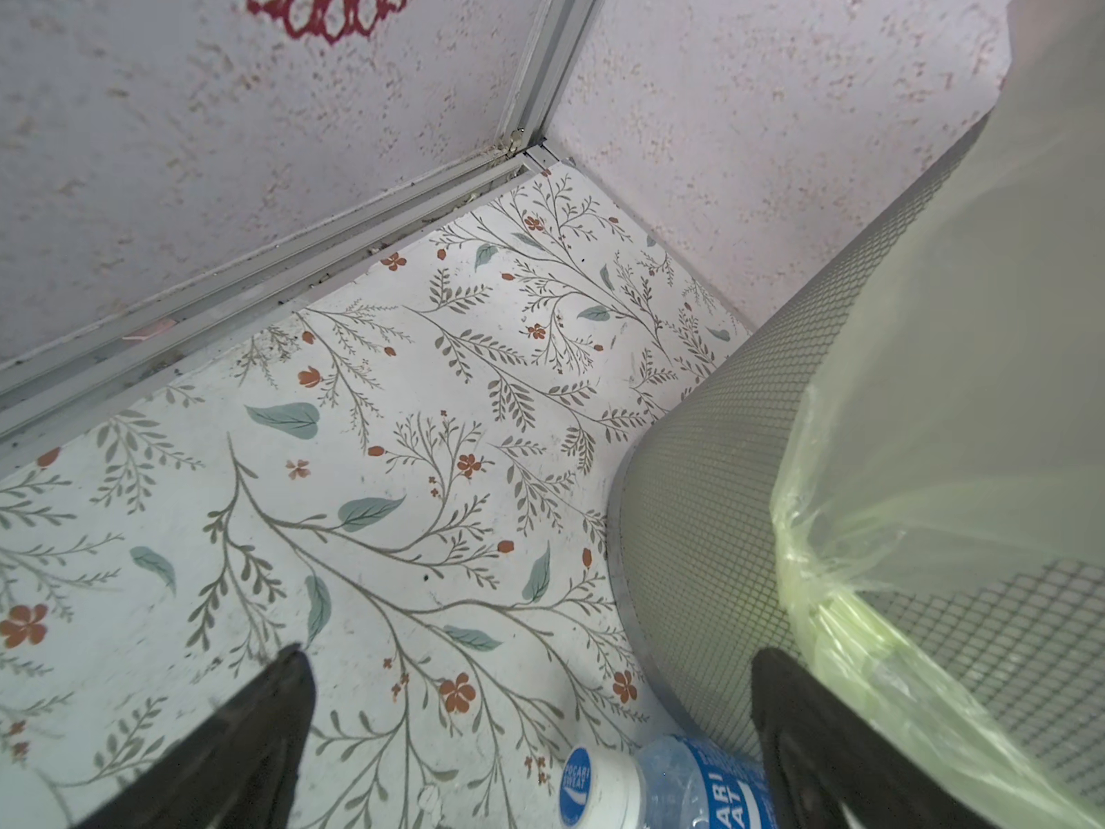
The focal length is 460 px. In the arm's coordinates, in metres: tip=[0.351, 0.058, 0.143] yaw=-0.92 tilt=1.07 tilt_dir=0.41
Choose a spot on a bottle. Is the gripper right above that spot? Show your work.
Bottle: at (680, 784)
Where the gripper would land: (418, 696)
Gap right in the image ≈ 0.100 m
Gap up in the image ≈ -0.029 m
Image right, in the arm's axes = (cos(yaw), sin(yaw)) = (cos(-0.92), sin(-0.92)) = (0.606, -0.796)
Image up, in the arm's axes = (-sin(yaw), cos(yaw)) = (0.796, 0.606)
Move = gap right * image right + gap up * image up = 0.100 * (0.606, -0.796) + (-0.029) * (0.796, 0.606) = (0.038, -0.097) m
Target = tip + move = (0.351, 0.058) + (0.038, -0.097) = (0.389, -0.039) m
Length of the move = sqrt(0.038^2 + (-0.097)^2) = 0.104 m
Lined up (within 0.02 m)? 0.104 >= 0.02, so no
